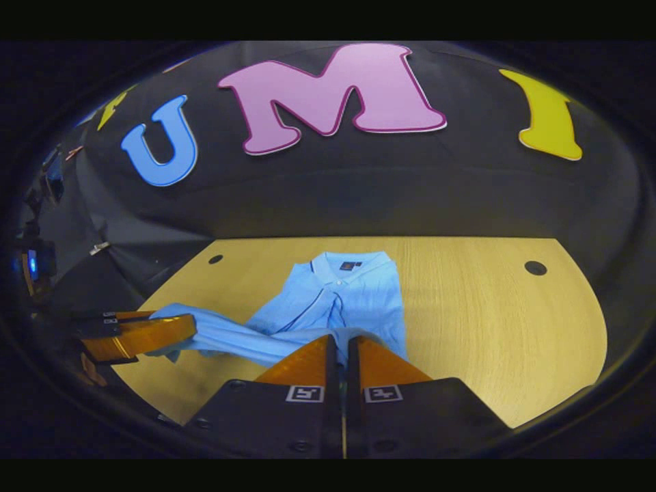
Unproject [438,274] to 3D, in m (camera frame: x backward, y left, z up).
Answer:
(-0.394, -0.235, -0.065)

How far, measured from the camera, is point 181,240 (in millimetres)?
676

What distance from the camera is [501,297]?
27.9 centimetres

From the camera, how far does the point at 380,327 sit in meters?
0.304

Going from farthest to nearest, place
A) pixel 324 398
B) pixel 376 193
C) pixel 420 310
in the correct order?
pixel 376 193
pixel 420 310
pixel 324 398

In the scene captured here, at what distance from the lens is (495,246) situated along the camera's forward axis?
0.415m

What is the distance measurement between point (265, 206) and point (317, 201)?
154mm

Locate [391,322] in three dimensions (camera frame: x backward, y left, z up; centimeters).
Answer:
(-31.1, -10.4, -14.2)

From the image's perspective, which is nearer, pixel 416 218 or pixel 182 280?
pixel 416 218

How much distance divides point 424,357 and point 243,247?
2.129ft

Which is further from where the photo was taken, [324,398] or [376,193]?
[376,193]

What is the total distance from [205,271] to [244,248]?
0.575 feet

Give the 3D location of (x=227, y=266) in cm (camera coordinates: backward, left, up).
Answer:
(-60.8, 32.7, -6.7)

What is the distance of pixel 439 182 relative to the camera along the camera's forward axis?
1.217ft

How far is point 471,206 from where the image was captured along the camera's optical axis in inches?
15.22

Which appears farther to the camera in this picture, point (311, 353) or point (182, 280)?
point (182, 280)

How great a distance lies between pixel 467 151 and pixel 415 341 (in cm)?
41.2

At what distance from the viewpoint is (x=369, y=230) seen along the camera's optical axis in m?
0.548

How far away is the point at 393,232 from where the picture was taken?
0.532 metres

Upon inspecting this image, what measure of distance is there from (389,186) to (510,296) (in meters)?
0.377

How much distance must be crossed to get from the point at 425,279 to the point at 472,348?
0.201m

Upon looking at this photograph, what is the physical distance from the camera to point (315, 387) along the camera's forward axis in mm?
66

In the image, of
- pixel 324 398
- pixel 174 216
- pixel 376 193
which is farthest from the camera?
pixel 174 216
